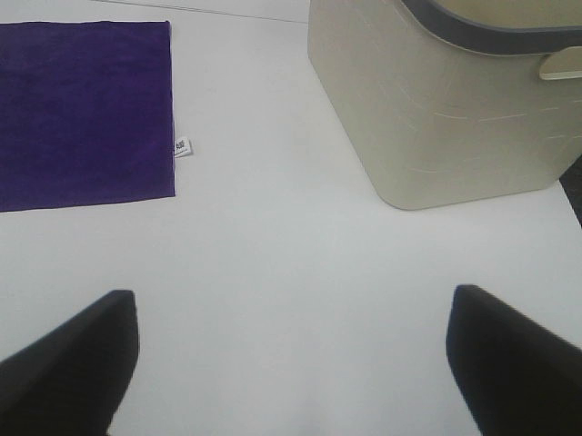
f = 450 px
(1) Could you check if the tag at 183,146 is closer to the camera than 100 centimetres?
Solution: Yes
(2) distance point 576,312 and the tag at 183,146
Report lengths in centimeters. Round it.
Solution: 41 centimetres
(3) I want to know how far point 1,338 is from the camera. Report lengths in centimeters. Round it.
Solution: 34 centimetres
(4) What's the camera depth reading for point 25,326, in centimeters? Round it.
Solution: 35 centimetres
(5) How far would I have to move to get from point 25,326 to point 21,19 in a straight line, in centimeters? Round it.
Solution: 46 centimetres
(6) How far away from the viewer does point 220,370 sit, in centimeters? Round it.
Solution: 34 centimetres
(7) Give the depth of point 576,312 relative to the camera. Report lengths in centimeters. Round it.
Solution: 40 centimetres
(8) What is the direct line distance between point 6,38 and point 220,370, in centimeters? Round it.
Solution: 50 centimetres
